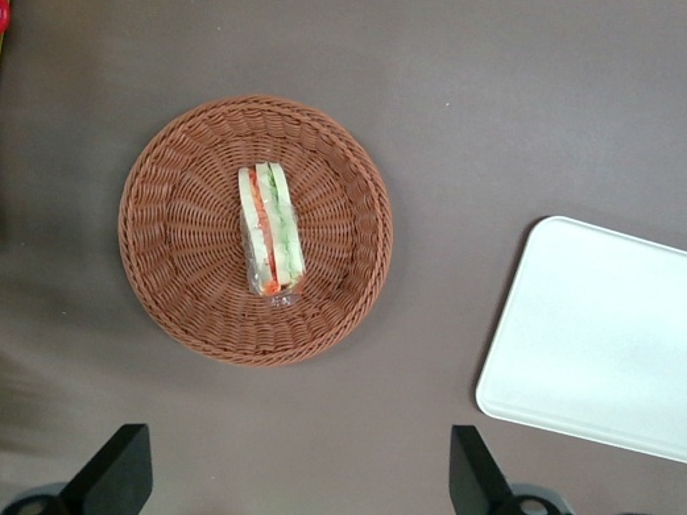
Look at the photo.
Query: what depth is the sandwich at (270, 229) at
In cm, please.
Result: 51.0 cm
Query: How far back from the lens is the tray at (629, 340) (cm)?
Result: 64.1 cm
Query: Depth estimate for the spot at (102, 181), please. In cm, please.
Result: 58.7 cm
